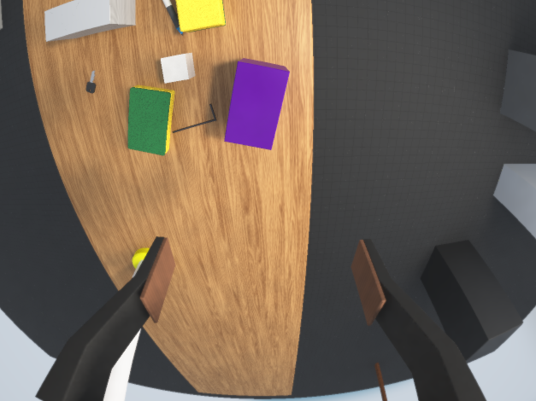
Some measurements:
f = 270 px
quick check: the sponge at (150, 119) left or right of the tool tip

Left

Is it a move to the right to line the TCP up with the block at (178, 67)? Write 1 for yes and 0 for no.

0

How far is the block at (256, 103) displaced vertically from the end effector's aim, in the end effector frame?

18 mm up

